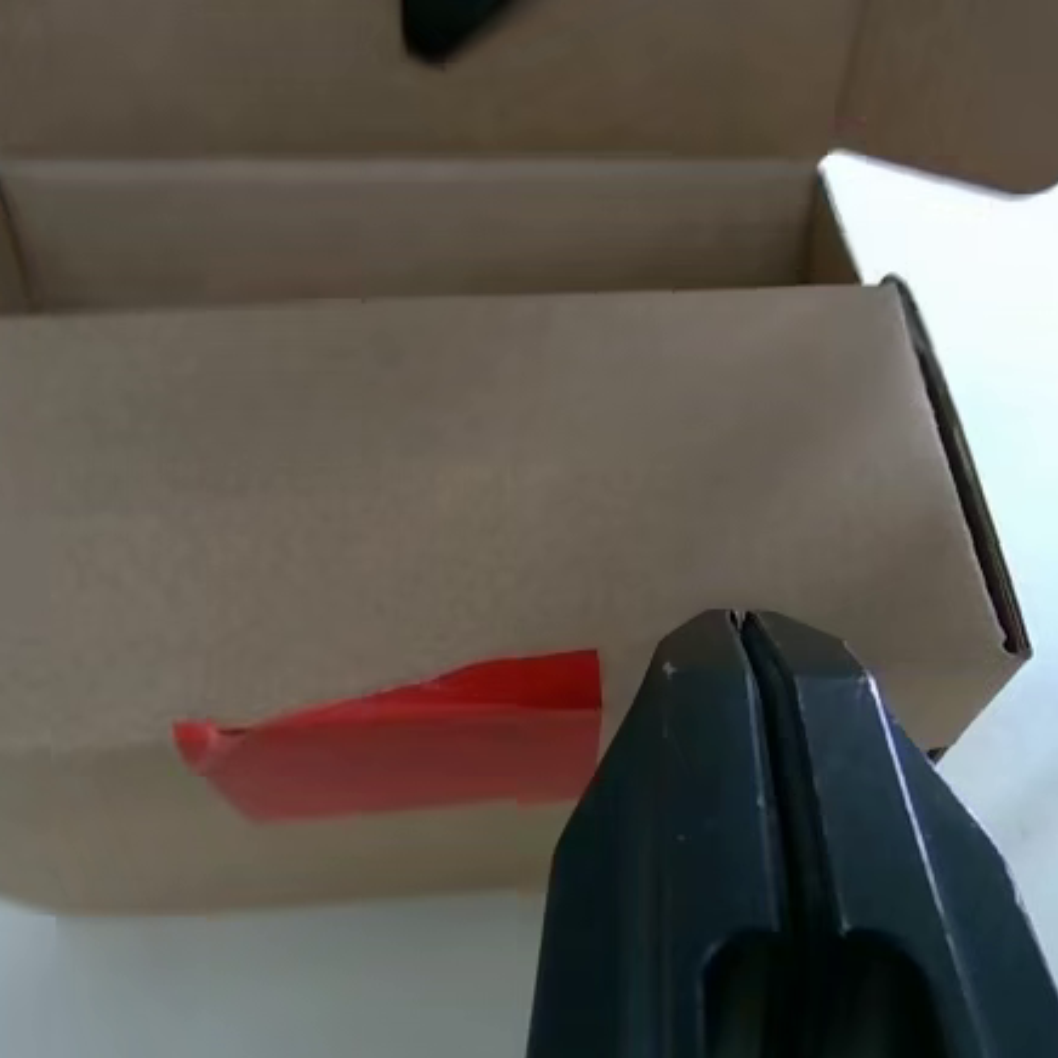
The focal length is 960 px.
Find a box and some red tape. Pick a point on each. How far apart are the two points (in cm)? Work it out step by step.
Box: pixel (340, 370), depth ≈ 13.2 cm
Red tape: pixel (503, 729), depth ≈ 10.8 cm
Difference in the image plane ≈ 5.3 cm
Depth difference = 13.2 − 10.8 = 2.4 cm
Straight-line distance = √(difference in the image plane² + depth difference²) = √(5.3² + 2.4²) = 5.8 cm
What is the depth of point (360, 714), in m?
0.103
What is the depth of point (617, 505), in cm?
12.0
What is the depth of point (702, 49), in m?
0.203
